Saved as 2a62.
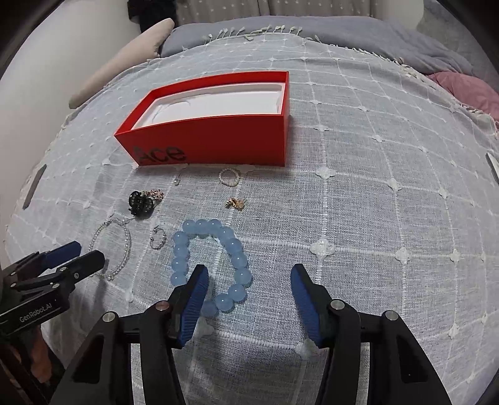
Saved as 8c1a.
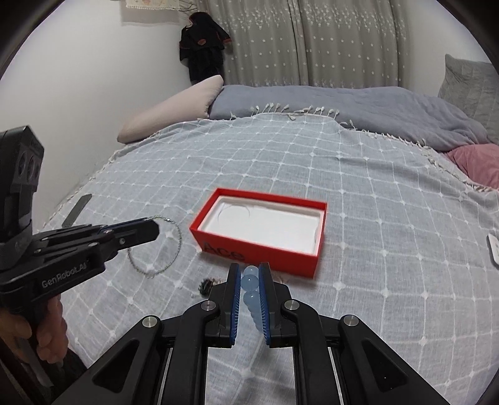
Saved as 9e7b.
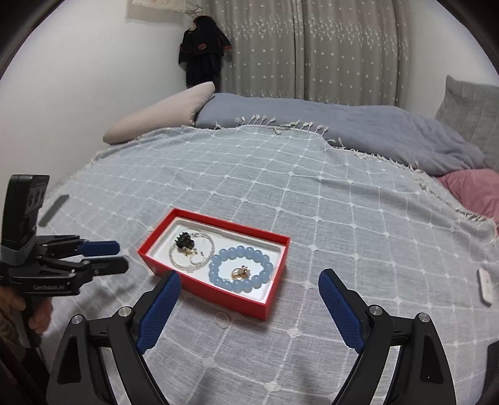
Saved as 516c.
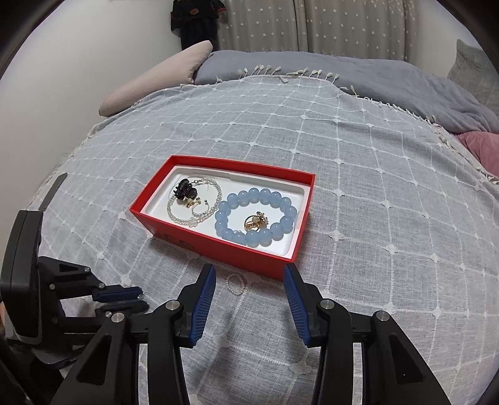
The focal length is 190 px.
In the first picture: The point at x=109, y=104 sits 0.383 m from the camera.
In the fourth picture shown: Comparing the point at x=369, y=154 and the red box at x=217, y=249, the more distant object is the point at x=369, y=154.
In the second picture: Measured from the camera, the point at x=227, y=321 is 0.069 m away.
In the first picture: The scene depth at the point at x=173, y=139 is 0.157 m.
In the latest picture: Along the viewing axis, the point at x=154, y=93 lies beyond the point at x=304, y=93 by 0.151 m.
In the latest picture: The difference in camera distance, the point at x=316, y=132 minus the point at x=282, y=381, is 0.209 m.
